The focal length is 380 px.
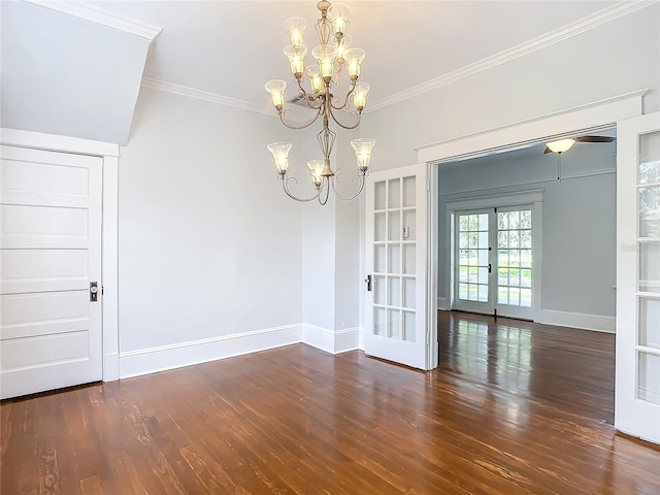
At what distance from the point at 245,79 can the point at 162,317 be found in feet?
8.86

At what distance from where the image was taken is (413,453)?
249cm

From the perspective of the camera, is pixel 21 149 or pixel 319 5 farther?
pixel 21 149

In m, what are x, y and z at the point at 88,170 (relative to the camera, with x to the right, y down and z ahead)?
(-2.37, -0.75, 3.75)

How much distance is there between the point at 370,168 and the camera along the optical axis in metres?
4.81

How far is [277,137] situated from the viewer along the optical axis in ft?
16.5

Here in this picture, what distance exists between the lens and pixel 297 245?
5289 millimetres

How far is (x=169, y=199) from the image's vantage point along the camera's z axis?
13.7 ft

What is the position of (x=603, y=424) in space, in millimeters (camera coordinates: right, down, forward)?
(2073, 1339, 2893)

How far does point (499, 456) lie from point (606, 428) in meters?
1.03

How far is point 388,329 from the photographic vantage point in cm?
453

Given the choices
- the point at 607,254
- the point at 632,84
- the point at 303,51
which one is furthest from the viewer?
the point at 607,254

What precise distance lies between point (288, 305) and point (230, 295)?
2.82ft

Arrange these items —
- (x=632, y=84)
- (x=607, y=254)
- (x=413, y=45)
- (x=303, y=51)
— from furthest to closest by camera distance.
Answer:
(x=607, y=254) > (x=413, y=45) > (x=632, y=84) > (x=303, y=51)

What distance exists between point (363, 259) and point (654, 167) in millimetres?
3048

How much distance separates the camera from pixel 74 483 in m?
2.18

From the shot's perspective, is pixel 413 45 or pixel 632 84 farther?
pixel 413 45

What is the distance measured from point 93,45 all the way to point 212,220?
6.59ft

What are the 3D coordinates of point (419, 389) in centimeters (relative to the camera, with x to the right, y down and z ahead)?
(85, 134, 362)

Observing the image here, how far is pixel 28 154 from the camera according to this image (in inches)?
137

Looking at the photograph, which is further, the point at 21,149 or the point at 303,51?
the point at 21,149

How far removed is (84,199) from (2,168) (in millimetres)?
647

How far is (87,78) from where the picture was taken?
3.25 m
